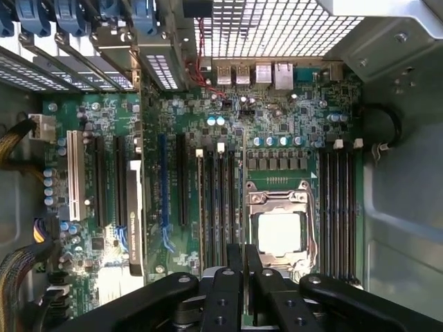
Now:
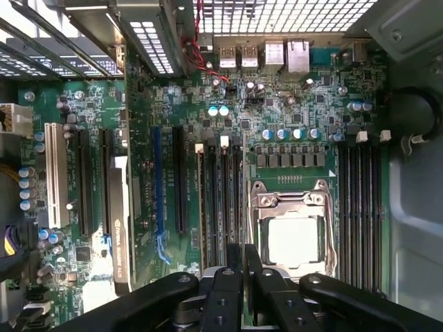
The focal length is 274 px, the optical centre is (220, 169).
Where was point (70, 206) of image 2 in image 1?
[88, 202]
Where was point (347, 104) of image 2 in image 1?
[327, 115]
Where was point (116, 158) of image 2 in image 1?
[131, 162]
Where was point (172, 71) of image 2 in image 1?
[176, 87]
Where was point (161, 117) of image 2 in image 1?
[166, 126]
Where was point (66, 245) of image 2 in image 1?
[83, 236]
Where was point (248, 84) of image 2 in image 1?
[242, 98]
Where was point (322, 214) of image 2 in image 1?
[305, 210]
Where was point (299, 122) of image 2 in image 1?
[285, 131]
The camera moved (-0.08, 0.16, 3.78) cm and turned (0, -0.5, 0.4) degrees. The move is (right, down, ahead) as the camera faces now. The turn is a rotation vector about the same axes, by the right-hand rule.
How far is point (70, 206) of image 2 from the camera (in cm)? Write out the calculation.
In image 1: (88, 202)
Lens distortion: small
Without the rotation = (88, 202) rotated by (0, 0.5, -0.4) degrees = (91, 203)
Shift in x = 91 − 70 = 21 px
Pixels from centre = 91 − 220 = -129 px
Depth = (focal length × move right − pixels from centre × move ahead) ÷ shift = (274 × (-0.08) − (-129) × 3.78) ÷ 21 = (-21.92 − (-487.62)) ÷ 21 = 465.7 ÷ 21 = 22.2 cm
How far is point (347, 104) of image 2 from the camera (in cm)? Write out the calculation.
In image 1: (327, 115)
Lens distortion: small
Without the rotation = (327, 115) rotated by (0, 0.5, -0.4) degrees = (329, 114)
Shift in x = 329 − 347 = -18 px
Pixels from centre = 329 − 220 = 109 px
Depth = (focal length × move right − pixels from centre × move ahead) ÷ shift = (274 × (-0.08) − 109 × 3.78) ÷ (-18) = (-21.92 − 412.02) ÷ (-18) = -433.94 ÷ (-18) = 24.1 cm
